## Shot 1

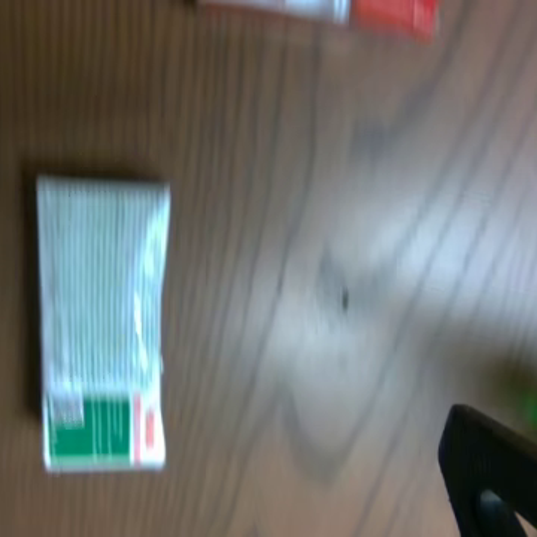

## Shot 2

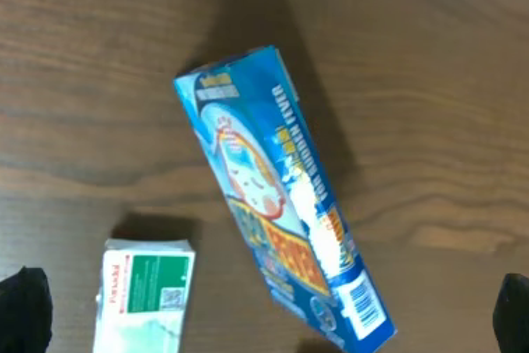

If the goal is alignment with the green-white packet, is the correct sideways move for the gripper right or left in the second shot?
Left.
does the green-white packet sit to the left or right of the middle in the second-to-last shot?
Left.
